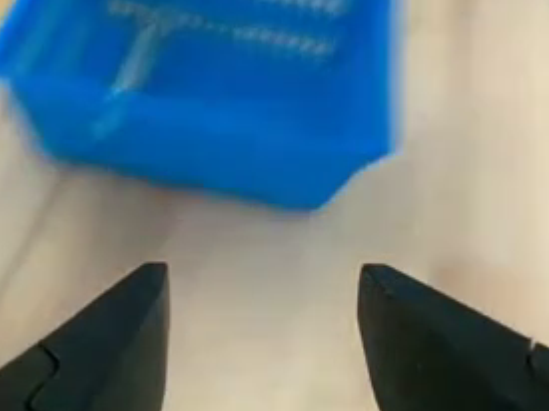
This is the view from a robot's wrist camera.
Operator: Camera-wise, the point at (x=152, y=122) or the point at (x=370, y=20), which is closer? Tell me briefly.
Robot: The point at (x=152, y=122) sits closer.
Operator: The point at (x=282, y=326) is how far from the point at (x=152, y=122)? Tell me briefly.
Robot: roughly 9.1 cm
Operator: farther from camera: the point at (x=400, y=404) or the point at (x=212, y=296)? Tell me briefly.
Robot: The point at (x=212, y=296) is farther.
